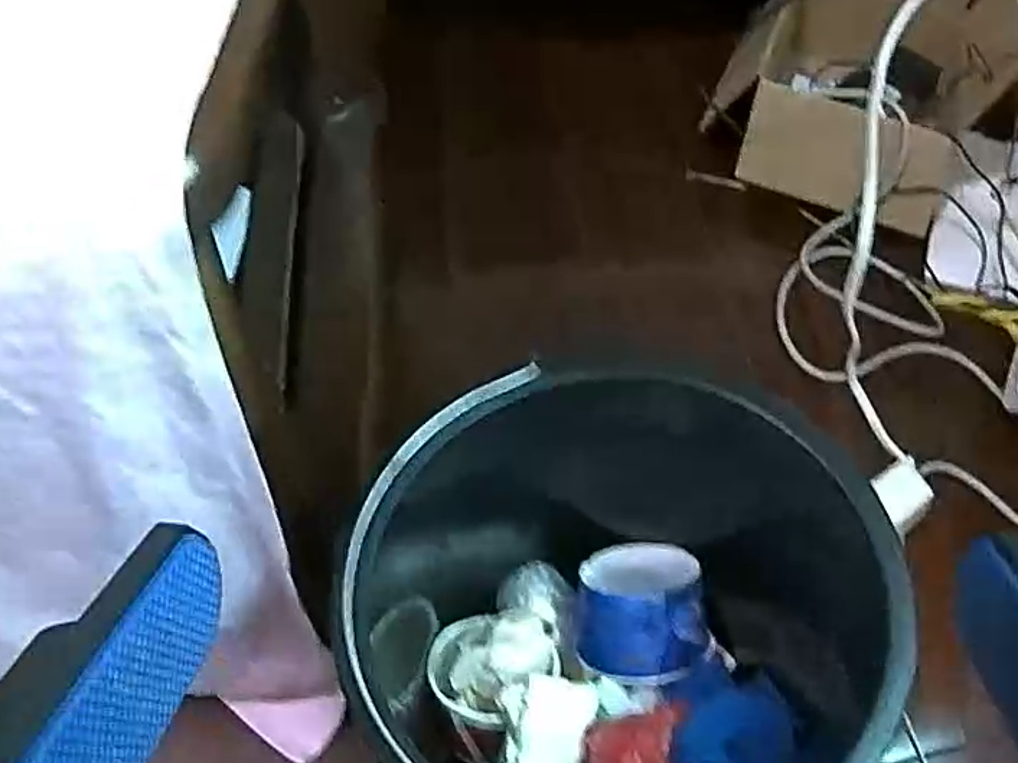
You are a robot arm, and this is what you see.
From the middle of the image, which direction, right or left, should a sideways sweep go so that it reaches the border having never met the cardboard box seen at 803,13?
left
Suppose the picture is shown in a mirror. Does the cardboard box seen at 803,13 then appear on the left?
yes
